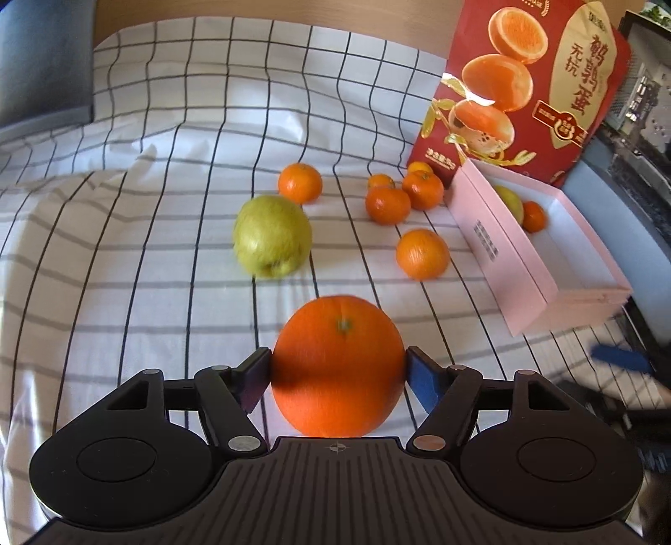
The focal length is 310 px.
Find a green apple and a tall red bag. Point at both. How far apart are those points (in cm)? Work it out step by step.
Green apple: pixel (273, 236), depth ~ 20.0 cm
Tall red bag: pixel (524, 84), depth ~ 27.0 cm
Difference across the image ~ 33.2 cm
Depth difference = 27.0 - 20.0 = 7.0 cm
Straight-line distance = sqrt(difference across the image**2 + depth difference**2) = sqrt(33.2**2 + 7.0**2) = 33.9 cm
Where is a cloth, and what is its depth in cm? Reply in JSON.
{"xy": [167, 125], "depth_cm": 27.9}
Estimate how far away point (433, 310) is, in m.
0.25
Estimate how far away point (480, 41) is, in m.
0.25
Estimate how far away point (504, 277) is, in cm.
26.5
